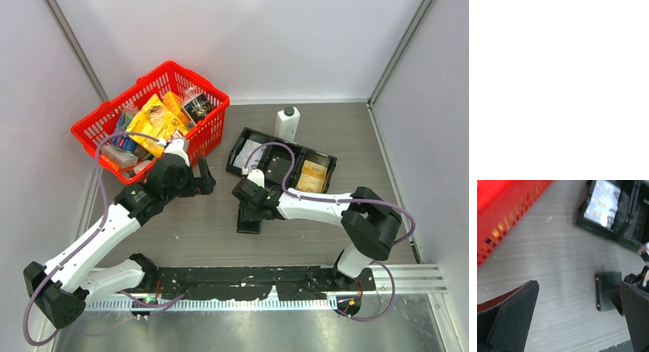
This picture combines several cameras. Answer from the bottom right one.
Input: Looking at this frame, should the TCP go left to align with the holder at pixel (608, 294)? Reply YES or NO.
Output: NO.
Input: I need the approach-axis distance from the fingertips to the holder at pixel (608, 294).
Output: 9.2 centimeters.
